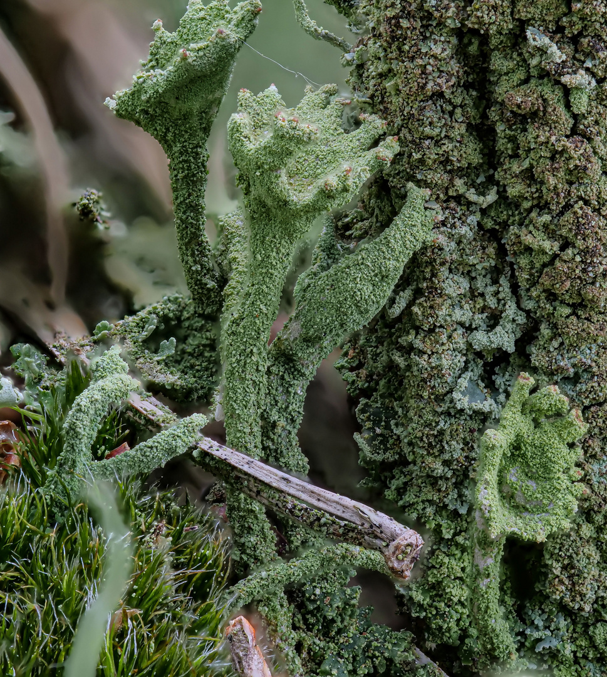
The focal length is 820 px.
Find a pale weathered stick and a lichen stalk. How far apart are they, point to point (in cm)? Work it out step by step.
Pale weathered stick: at (292, 490), depth ≈ 4.6 cm
Lichen stalk: at (334, 316), depth ≈ 4.7 cm
Offset in the image plane ≈ 1.0 cm
Depth offset = 4.7 - 4.6 = 0.1 cm
Straight-line distance = √(offset in the image plane² + depth offset²) = √(1.0² + 0.1²) = 1.0 cm
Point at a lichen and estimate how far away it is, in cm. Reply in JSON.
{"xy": [520, 496], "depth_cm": 4.5}
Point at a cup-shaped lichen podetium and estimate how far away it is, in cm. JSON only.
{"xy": [279, 220], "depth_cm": 4.6}
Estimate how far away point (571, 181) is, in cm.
4.6
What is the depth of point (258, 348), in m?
0.048
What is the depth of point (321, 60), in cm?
5.9
